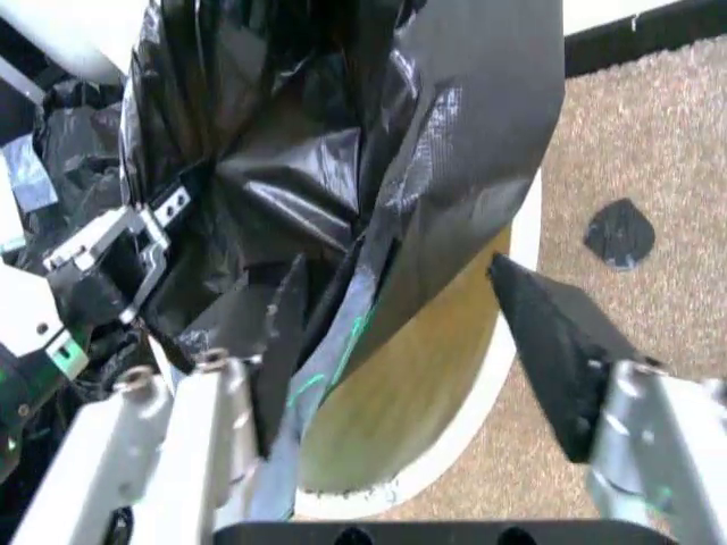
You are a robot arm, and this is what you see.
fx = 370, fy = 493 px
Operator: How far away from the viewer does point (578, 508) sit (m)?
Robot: 0.366 metres
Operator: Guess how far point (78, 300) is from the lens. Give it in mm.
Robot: 206 millimetres
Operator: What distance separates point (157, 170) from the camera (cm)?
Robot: 25.7 centimetres
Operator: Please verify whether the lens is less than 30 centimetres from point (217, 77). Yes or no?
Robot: Yes
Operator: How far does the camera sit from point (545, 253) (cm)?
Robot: 43.9 centimetres
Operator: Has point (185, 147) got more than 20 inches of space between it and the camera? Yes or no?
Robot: No
